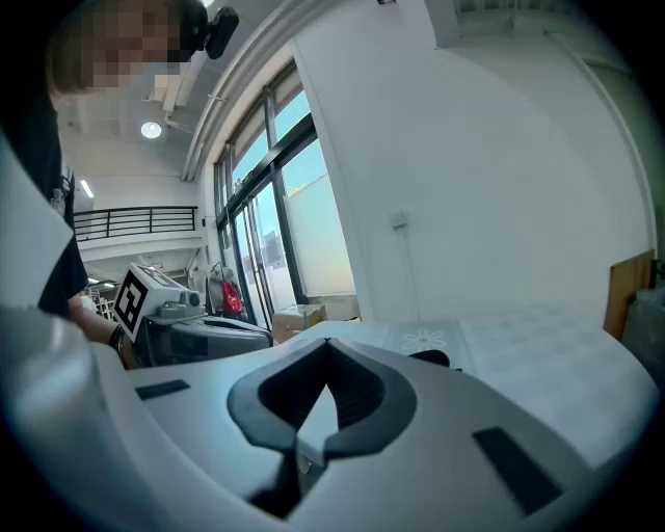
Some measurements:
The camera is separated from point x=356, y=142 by 0.900 m.
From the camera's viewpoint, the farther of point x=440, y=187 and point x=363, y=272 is point x=363, y=272.
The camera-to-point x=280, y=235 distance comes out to 1.876 m.
